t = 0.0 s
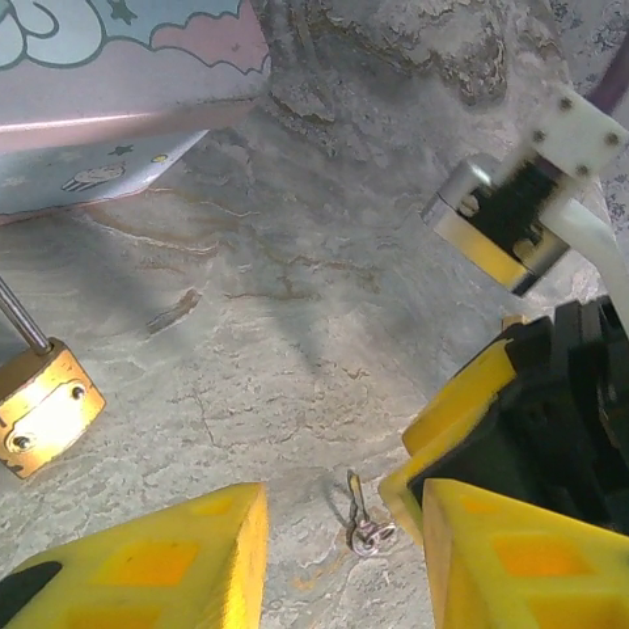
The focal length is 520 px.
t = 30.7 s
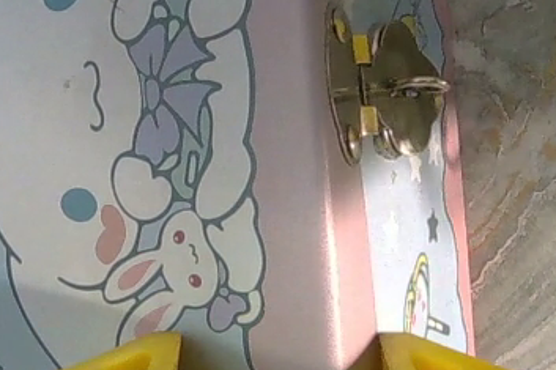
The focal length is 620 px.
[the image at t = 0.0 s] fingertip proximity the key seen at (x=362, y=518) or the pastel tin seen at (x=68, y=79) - The pastel tin.
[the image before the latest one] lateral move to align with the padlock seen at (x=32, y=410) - Left 3 inches.
